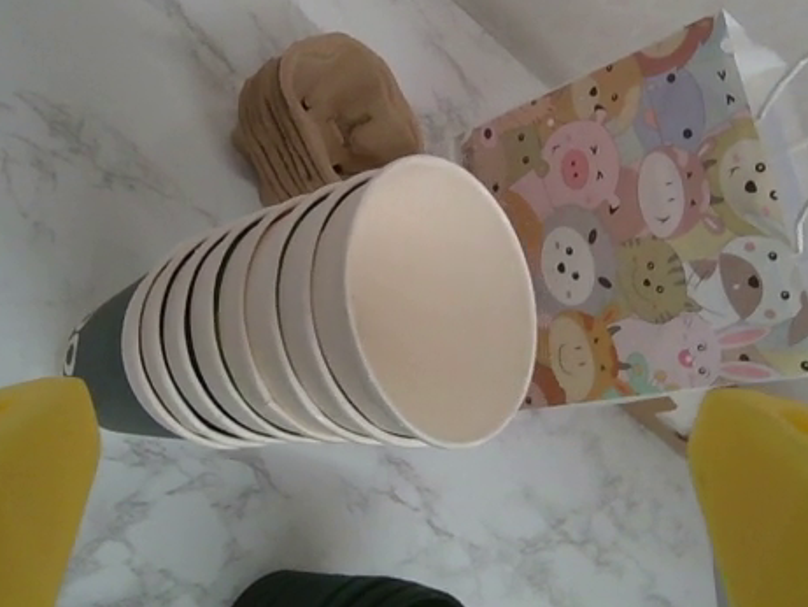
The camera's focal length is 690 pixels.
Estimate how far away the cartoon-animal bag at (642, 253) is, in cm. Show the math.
True span ≈ 20.2 cm
Edge pixels: (594, 73), (680, 390)
Span in the image = √((680 − 594)² + (390 − 73)²) = 328 px
Depth = focal length × true span / span in the image = 690 × 20.2 / 328 = 42.5 cm
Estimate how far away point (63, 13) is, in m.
0.39
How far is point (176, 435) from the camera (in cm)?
27.9
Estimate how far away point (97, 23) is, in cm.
40.7
